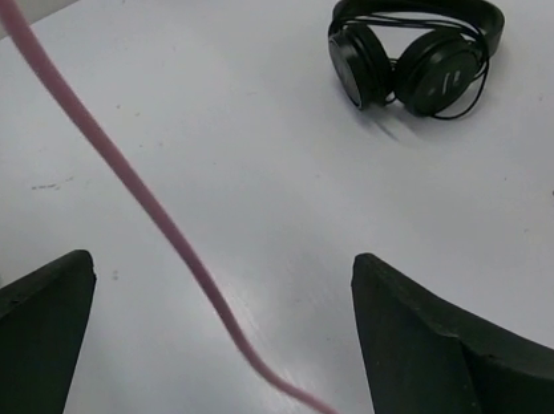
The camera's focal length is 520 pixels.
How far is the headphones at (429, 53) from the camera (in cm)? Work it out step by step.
Actual span ≈ 12.9 cm
Opposite edges: (328, 41), (488, 60)
Apparent span = √((488 - 328)² + (60 - 41)²) = 161 px
Depth = focal length · actual span / apparent span = 520 · 12.9 / 161 = 41.7 cm
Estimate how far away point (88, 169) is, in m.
0.48
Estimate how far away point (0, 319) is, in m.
0.09
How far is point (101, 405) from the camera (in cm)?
34.9
